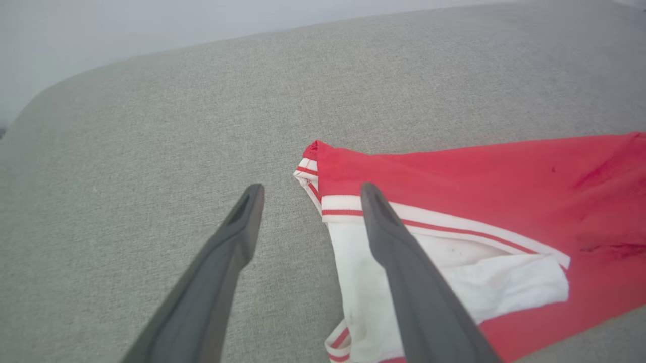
Tell me the distance from the viewpoint to the garment seen at (x=453, y=177). Report lengths in meters. Digits only.
0.204
Which is farther from the spot the photo was taken from, the point at (x=312, y=274) or the point at (x=131, y=69)?
point at (x=131, y=69)
More than 0.5 m between the camera and the point at (x=530, y=76)? Yes or no?
No.
For this image, determine the depth of the point at (x=246, y=124). Report lengths in meters. Digits only.
0.257
